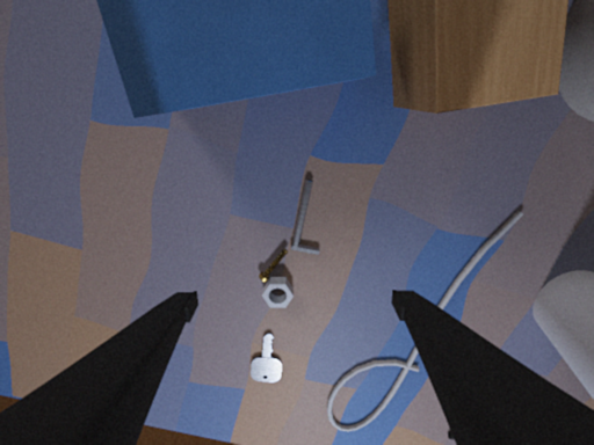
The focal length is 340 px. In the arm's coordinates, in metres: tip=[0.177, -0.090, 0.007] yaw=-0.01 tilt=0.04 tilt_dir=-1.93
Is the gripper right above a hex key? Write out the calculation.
Hex key: pixel (302, 220)
Going straight down, the gripper lands at: (296, 230)
Offset right in the picture ≈ 0.004 m
Offset up in the picture ≈ 0.008 m
Picture right, in the arm's axes = (cos(yaw), sin(yaw)) = (cos(-0.01), sin(-0.01)) = (1.000, -0.010)
Picture up, in the arm's axes = (-sin(yaw), cos(yaw)) = (0.010, 1.000)
Move = offset right × picture right + offset up × picture up = 0.004 × (1.000, -0.010) + 0.008 × (0.010, 1.000) = (0.004, 0.008) m
Target = tip + move = (0.177, -0.090) + (0.004, 0.008) = (0.181, -0.082) m
Length of the move = √(0.004² + 0.008²) = 0.009 m
Lined up (within 0.02 m)? 0.009 < 0.02, so yes
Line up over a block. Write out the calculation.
Block: pixel (234, 49)
Going straight down, the gripper lands at: (296, 230)
Offset right in the picture ≈ -0.024 m
Offset up in the picture ≈ 0.105 m
Picture right, in the arm's axes = (cos(yaw), sin(yaw)) = (cos(-0.01), sin(-0.01)) = (1.000, -0.010)
Picture up, in the arm's axes = (-sin(yaw), cos(yaw)) = (0.010, 1.000)
Move = offset right × picture right + offset up × picture up = -0.024 × (1.000, -0.010) + 0.105 × (0.010, 1.000) = (-0.023, 0.105) m
Target = tip + move = (0.177, -0.090) + (-0.023, 0.105) = (0.154, 0.015) m
Length of the move = √((-0.023)² + 0.105²) = 0.107 m
Lined up already (within 0.02 m)? 0.107 ≥ 0.02, so no
